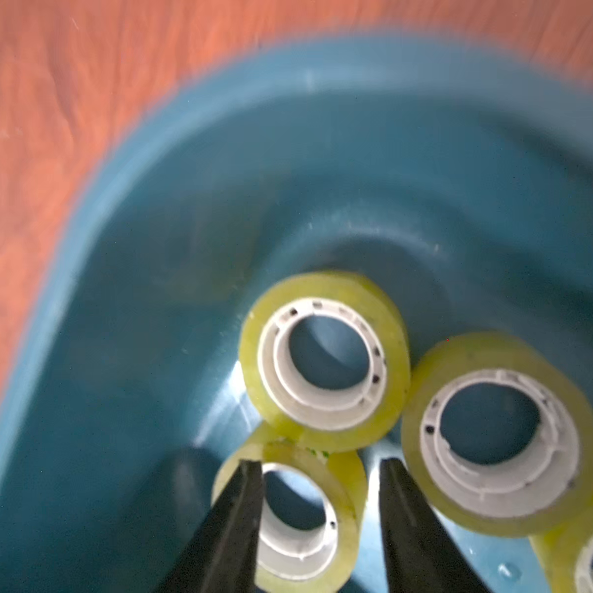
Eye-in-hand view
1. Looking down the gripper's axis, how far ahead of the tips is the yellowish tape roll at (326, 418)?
9 millimeters.
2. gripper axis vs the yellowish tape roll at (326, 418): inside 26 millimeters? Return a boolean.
True
